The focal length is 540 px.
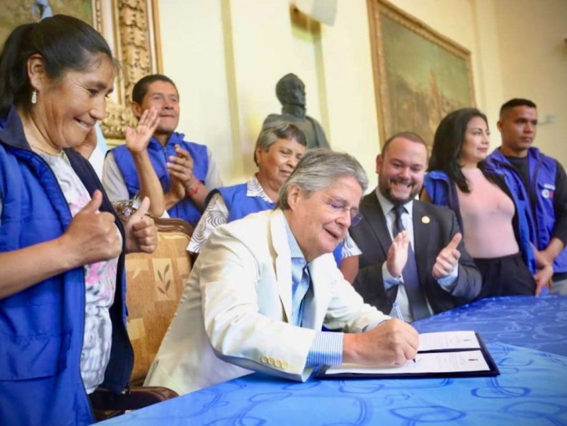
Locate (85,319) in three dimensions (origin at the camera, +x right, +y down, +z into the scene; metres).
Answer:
(-0.52, 0.28, 1.43)

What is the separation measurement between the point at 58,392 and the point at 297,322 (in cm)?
77

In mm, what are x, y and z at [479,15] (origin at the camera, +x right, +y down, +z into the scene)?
(3329, -3349, 9241)

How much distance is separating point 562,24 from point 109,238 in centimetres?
957

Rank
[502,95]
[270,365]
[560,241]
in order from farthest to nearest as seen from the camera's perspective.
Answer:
[502,95] → [560,241] → [270,365]

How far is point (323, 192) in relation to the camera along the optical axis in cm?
174

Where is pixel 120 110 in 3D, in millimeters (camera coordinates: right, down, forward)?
(-1010, -633, 3376)

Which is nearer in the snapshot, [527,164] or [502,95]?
[527,164]

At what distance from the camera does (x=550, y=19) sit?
8.99 m

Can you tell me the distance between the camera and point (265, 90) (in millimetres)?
4595

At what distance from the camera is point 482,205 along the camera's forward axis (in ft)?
10.0

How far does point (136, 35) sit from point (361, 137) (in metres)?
2.98

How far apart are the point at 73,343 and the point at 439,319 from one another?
4.54ft

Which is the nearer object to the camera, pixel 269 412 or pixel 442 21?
pixel 269 412

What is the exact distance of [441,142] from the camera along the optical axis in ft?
11.2

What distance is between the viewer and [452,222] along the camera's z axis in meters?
2.79

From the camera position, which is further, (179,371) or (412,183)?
(412,183)

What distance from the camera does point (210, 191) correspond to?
2869 mm

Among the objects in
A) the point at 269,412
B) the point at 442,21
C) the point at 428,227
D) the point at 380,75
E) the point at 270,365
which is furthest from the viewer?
the point at 442,21

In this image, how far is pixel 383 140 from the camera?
20.2 feet

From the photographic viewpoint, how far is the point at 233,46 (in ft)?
14.2

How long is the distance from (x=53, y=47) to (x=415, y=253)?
1871 millimetres

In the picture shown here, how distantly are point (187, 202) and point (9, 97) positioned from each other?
1728 millimetres
